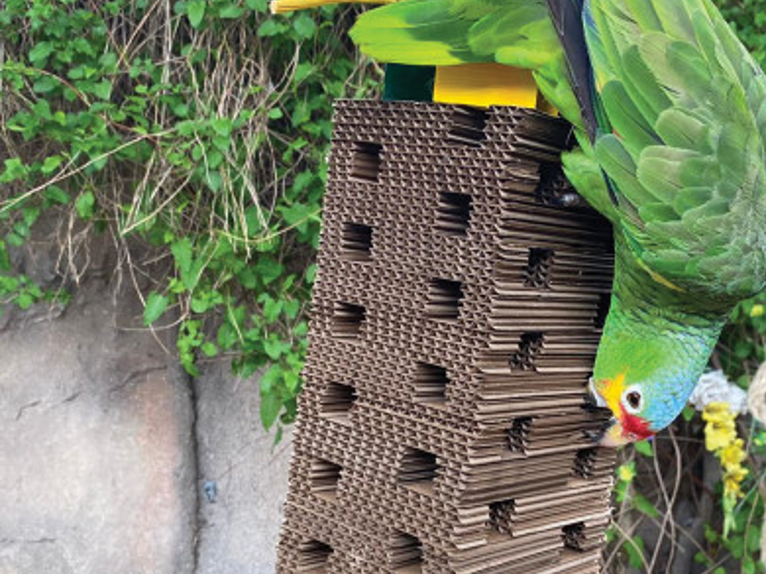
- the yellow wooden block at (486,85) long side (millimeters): 52
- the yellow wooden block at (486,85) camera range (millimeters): 628
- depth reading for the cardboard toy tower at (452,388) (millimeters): 612
